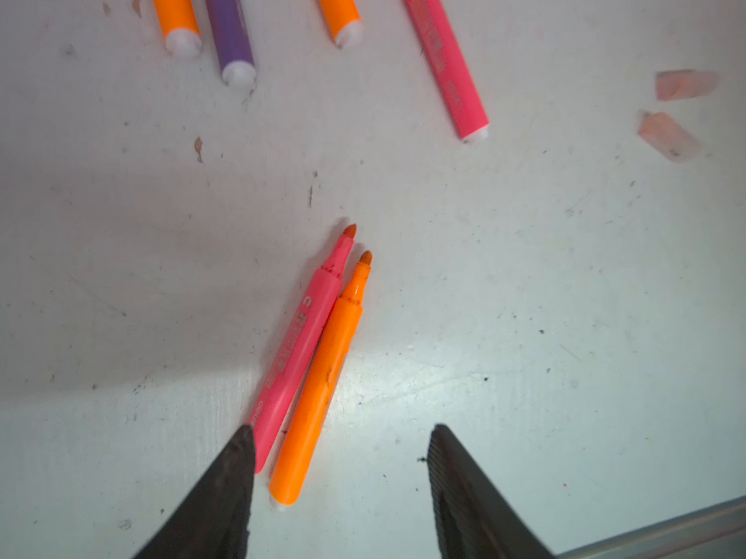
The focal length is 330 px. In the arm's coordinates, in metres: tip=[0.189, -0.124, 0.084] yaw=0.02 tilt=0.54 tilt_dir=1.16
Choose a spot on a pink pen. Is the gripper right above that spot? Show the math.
Pink pen: pixel (281, 383)
Going straight down, the gripper lands at: (305, 376)
Error right in the picture ≈ -0.011 m
Error up in the picture ≈ -0.003 m
Picture right, in the arm's axes = (cos(yaw), sin(yaw)) = (cos(0.02), sin(0.02)) = (1.000, 0.020)
Picture up, in the arm's axes = (-sin(yaw), cos(yaw)) = (-0.020, 1.000)
Move = error right × picture right + error up × picture up = -0.011 × (1.000, 0.020) + (-0.003) × (-0.020, 1.000) = (-0.011, -0.003) m
New position = tip + move = (0.189, -0.124) + (-0.011, -0.003) = (0.178, -0.127) m
Distance to move = √((-0.011)² + (-0.003)²) = 0.011 m
Lined up (within 0.02 m)? 0.011 < 0.02, so yes
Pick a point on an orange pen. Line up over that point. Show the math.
Orange pen: pixel (301, 439)
Going straight down, the gripper lands at: (305, 376)
Error right in the picture ≈ -0.003 m
Error up in the picture ≈ -0.028 m
Picture right, in the arm's axes = (cos(yaw), sin(yaw)) = (cos(0.02), sin(0.02)) = (1.000, 0.020)
Picture up, in the arm's axes = (-sin(yaw), cos(yaw)) = (-0.020, 1.000)
Move = error right × picture right + error up × picture up = -0.003 × (1.000, 0.020) + (-0.028) × (-0.020, 1.000) = (-0.002, -0.028) m
New position = tip + move = (0.189, -0.124) + (-0.002, -0.028) = (0.187, -0.152) m
Distance to move = √((-0.002)² + (-0.028)²) = 0.028 m
Lined up before moving (within 0.02 m)? 0.028 ≥ 0.02, so no
